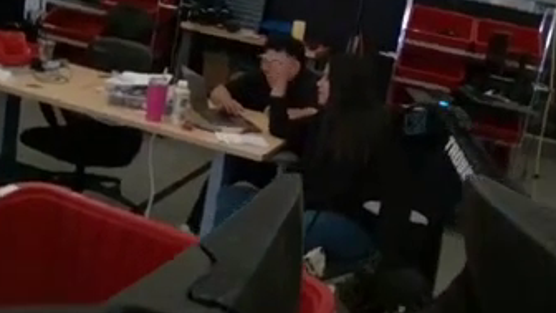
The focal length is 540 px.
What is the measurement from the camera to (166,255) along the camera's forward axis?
2.359 ft

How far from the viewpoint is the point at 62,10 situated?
197.12 inches

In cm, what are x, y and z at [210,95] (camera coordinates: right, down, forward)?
(-32.0, -30.1, 264.1)

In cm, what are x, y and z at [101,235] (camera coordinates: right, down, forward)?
(-22.7, 10.2, 73.7)

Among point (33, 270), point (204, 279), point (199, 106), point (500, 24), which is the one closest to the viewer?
point (204, 279)

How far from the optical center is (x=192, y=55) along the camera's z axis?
4857 millimetres

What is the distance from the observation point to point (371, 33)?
4683 millimetres

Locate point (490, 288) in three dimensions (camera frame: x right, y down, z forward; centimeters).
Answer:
(3.6, 2.3, 9.0)

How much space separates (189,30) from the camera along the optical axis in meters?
4.787

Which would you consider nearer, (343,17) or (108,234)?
(108,234)

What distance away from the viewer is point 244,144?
2.206 m

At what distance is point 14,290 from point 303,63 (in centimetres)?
221.4

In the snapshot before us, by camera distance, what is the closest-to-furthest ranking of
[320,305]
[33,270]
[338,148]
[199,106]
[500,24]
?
[320,305]
[33,270]
[338,148]
[199,106]
[500,24]

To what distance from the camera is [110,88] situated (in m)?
2.475

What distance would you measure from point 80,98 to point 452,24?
3146 mm

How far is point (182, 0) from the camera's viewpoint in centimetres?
491.0

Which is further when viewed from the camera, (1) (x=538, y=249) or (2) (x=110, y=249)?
(2) (x=110, y=249)

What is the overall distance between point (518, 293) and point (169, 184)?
3619mm

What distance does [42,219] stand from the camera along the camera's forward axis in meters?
0.754

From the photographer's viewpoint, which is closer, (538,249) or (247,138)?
(538,249)

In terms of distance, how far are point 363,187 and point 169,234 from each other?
138.9 centimetres

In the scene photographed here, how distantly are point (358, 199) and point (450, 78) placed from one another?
2.755 meters

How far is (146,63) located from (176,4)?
205.4 centimetres
